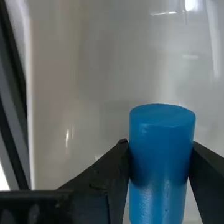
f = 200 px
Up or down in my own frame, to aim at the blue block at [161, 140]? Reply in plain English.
To be aimed dead at the blue block at [161, 140], I should move in my camera view up.

